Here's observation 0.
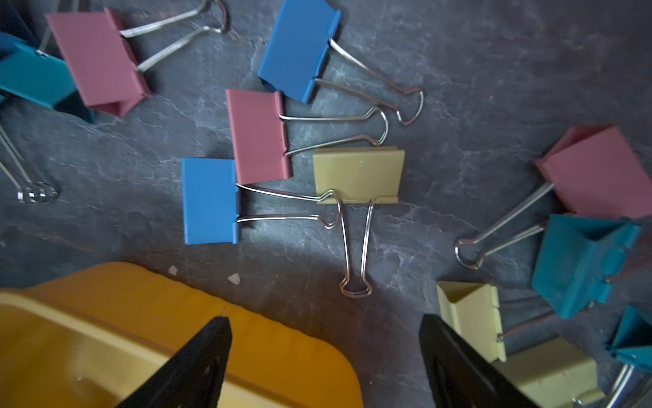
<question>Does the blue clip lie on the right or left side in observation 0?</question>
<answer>left</answer>
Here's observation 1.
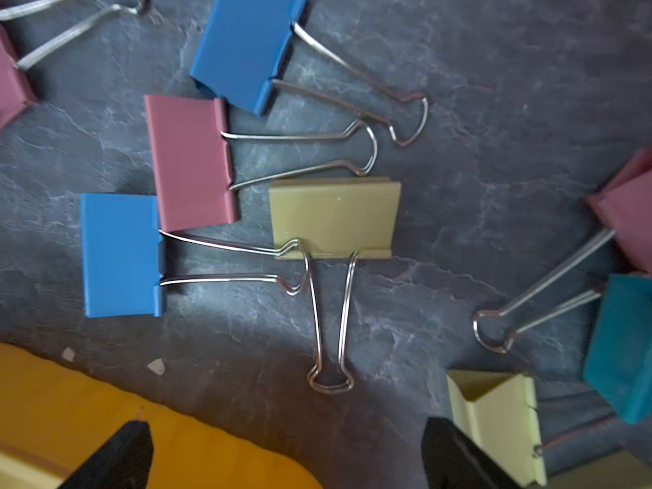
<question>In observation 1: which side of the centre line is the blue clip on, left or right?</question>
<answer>left</answer>
